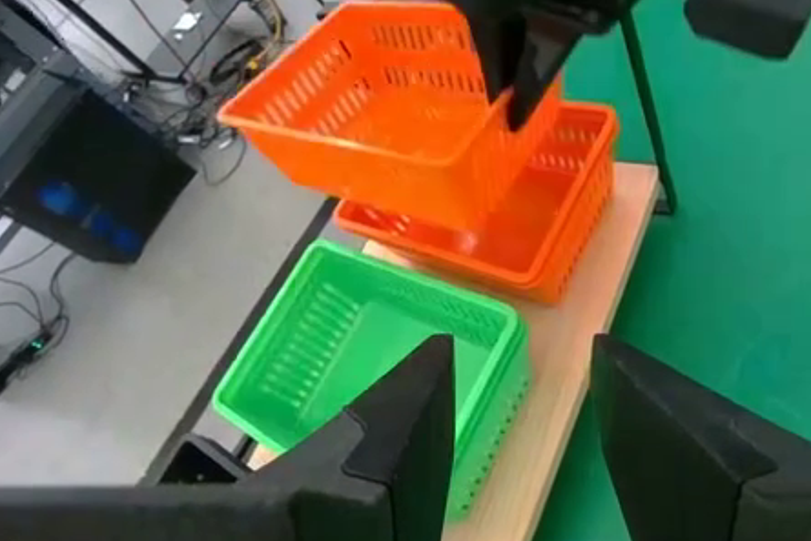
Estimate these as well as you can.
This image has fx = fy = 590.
pre-approach end effector alignment for the red-orange basket located at x=367, y=113 (mm; positive means right and up): [-80, 13]
gripper tip distance to the green basket located at x=358, y=308 (mm): 292
gripper approach distance the red-orange basket located at x=367, y=113 (mm): 286
